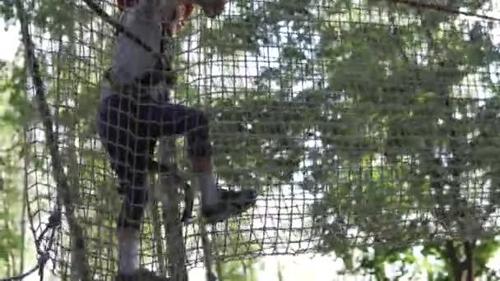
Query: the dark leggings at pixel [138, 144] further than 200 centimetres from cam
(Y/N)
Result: Y
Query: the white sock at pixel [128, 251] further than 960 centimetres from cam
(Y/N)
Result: N
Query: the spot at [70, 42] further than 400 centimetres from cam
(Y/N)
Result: Y
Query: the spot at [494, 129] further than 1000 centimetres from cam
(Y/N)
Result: N
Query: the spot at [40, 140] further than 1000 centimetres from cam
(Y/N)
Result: N
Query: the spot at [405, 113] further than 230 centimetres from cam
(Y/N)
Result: Y
